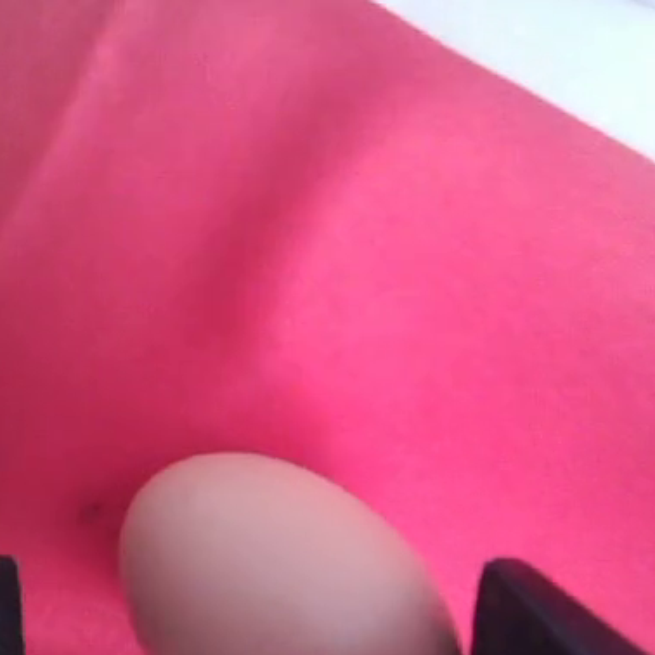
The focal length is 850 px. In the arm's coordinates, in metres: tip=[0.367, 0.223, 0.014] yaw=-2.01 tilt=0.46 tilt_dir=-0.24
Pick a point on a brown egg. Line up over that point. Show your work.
Brown egg: pixel (291, 622)
Going straight down, the gripper lands at: (255, 622)
Offset right in the image ≈ 0.005 m
Offset up in the image ≈ 0.001 m
Image right, in the arm's axes = (cos(yaw), sin(yaw)) = (cos(-2.01), sin(-2.01)) = (-0.425, -0.905)
Image up, in the arm's axes = (-sin(yaw), cos(yaw)) = (0.905, -0.425)
Move = offset right · image right + offset up · image up = 0.005 · (-0.425, -0.905) + 0.001 · (0.905, -0.425) = (-0.001, -0.005) m
Target = tip + move = (0.367, 0.223) + (-0.001, -0.005) = (0.366, 0.218) m
Distance to move = √((-0.001)² + (-0.005)²) = 0.005 m
Lined up to begin with (within 0.02 m)? 0.005 < 0.02, so yes
